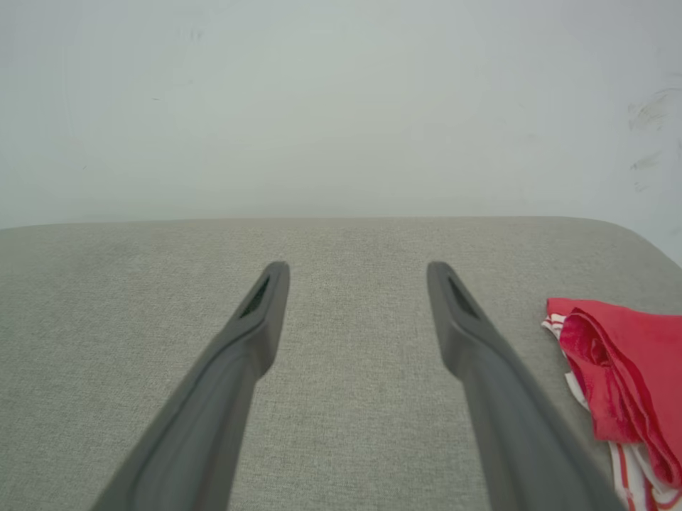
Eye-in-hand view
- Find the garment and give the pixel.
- <675, 397>
